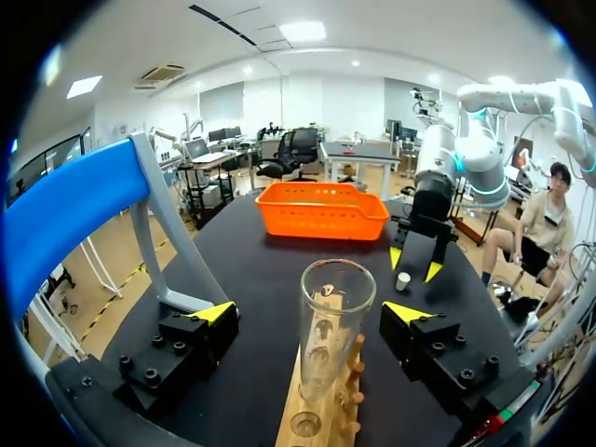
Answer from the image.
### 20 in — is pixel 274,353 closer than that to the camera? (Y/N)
Y.

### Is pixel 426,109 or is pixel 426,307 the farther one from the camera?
Pixel 426,109.

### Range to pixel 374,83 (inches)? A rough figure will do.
Approximately 148 in.

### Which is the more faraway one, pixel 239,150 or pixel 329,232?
Pixel 239,150.

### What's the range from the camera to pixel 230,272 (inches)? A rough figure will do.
Approximately 14 in.

